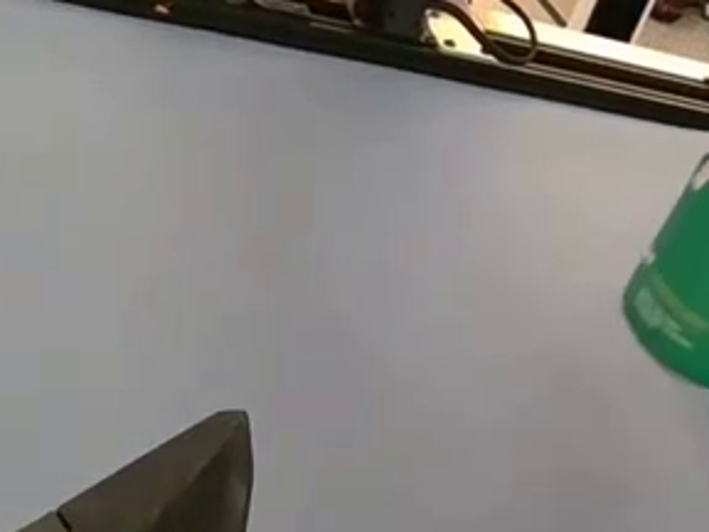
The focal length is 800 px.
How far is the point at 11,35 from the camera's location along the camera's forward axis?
503mm

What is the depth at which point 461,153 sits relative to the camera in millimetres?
538

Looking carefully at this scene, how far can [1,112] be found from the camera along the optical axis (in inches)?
17.23

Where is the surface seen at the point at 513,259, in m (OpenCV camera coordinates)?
(0.091, -0.003, 0.449)

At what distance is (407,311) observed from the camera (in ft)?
1.270

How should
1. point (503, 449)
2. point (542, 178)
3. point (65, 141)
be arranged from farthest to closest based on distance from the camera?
point (542, 178)
point (65, 141)
point (503, 449)

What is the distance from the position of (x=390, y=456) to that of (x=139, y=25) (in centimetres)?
37.4

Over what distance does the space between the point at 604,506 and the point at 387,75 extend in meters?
0.388

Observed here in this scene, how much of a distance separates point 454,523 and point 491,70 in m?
0.429

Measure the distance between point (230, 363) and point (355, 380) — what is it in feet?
0.172

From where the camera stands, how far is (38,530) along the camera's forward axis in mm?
72

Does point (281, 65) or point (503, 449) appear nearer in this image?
point (503, 449)

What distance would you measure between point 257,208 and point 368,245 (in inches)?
2.37

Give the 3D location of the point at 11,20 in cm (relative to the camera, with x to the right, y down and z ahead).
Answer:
(-20.4, -14.6, 51.7)

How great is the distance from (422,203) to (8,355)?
9.71 inches

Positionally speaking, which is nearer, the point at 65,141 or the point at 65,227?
the point at 65,227

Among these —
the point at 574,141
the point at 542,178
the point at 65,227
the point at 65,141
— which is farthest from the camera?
the point at 574,141

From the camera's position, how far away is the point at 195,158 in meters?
0.449

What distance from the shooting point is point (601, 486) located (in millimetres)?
324

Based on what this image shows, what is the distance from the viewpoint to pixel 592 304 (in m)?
0.435

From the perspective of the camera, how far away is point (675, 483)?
13.20 inches

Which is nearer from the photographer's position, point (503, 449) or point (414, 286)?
point (503, 449)

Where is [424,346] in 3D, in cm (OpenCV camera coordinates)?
(3.4, 3.7, 36.9)
